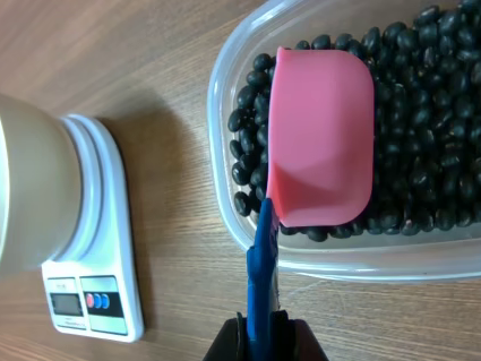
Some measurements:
**How far does the tub near 421,260 lie from the point of view of this shot? Measure in centimetres.**
12.6cm.

**Which is nearer in depth, the black beans near 477,113 or the pink scoop near 320,135?**
The pink scoop.

**Not the length, the width: how wide is the pink scoop near 320,135? Measure in centimetres.**
3.9cm.

**How long is the pink scoop near 320,135, measured along its longest visible side? Measure in centimetres.**
6.6cm.

**In three-dimensional space, how far apart are the black beans near 477,113 and the pink scoop near 320,135? Measure in centimetres.**
7.4cm.

